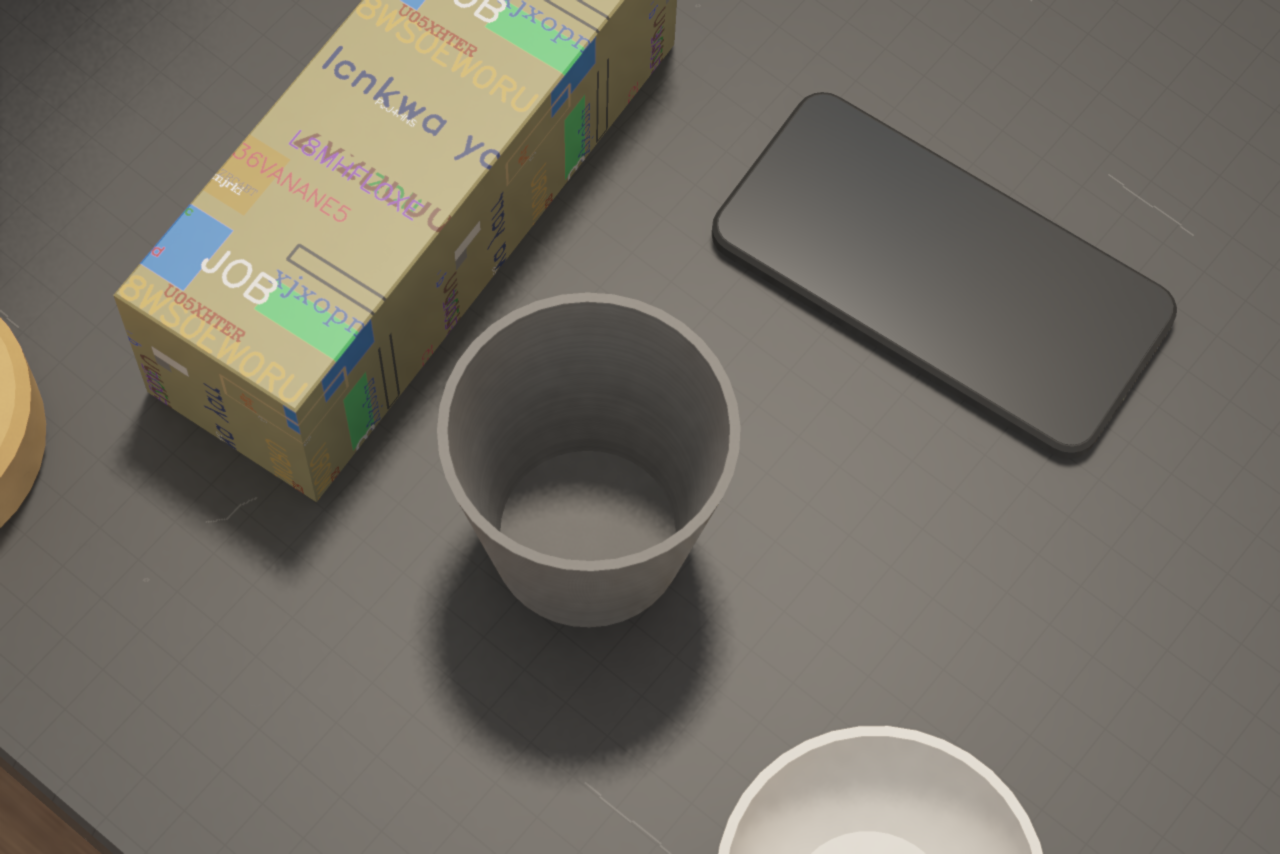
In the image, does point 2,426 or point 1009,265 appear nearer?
point 2,426

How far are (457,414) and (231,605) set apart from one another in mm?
111

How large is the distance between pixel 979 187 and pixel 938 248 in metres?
0.027

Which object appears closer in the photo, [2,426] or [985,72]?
[2,426]

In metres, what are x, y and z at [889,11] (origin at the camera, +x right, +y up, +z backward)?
(0.087, 0.144, -0.949)

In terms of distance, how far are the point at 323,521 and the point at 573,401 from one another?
9.0 cm

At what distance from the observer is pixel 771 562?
0.867 meters

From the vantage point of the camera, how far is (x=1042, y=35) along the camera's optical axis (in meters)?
0.947

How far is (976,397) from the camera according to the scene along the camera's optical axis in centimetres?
88.3

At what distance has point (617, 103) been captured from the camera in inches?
36.24

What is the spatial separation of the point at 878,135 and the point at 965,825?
241 mm

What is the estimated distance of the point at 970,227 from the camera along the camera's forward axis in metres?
0.907

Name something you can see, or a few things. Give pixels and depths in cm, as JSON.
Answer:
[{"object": "phone", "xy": [945, 274], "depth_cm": 90.0}]

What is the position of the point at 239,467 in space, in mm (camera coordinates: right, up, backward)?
(-128, -13, -876)

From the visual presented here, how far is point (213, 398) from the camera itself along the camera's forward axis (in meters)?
0.845

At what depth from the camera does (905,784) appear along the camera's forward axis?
0.821m

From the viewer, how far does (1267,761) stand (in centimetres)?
84.4
